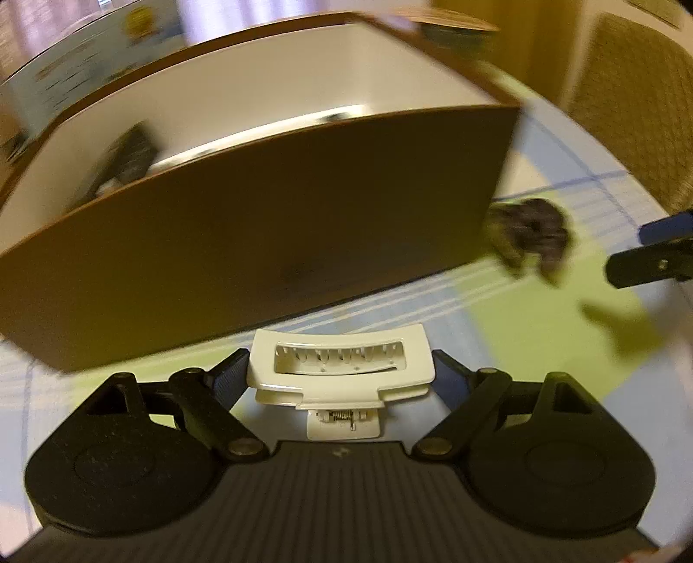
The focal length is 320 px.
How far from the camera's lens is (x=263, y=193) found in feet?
0.39

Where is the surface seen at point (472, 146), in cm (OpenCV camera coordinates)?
(5.8, -5.7, 12.6)

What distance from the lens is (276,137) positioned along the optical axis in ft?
0.33

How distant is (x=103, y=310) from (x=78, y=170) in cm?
24.1

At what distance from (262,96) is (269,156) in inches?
10.02

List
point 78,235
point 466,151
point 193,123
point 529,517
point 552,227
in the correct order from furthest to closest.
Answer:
point 193,123, point 552,227, point 466,151, point 78,235, point 529,517

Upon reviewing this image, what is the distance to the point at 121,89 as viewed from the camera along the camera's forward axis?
9.17 inches

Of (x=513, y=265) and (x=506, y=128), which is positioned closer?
(x=506, y=128)

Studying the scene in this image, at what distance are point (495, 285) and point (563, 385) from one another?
0.421ft

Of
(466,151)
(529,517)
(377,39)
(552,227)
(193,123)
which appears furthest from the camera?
(193,123)

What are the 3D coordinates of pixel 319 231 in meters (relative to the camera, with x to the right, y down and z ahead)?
(-0.010, -0.020, 0.145)

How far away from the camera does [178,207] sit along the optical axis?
0.361ft

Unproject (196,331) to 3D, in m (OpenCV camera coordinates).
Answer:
(-0.088, 0.034, 0.183)

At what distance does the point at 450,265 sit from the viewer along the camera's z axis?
0.20 metres

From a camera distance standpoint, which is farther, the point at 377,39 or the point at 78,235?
the point at 377,39

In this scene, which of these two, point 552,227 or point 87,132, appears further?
point 87,132

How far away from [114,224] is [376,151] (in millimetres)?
108

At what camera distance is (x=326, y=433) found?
13.2cm

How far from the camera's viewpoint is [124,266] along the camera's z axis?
12.2cm

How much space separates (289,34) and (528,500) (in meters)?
0.36

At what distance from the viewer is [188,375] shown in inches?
3.63

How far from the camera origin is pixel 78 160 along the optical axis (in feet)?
0.84
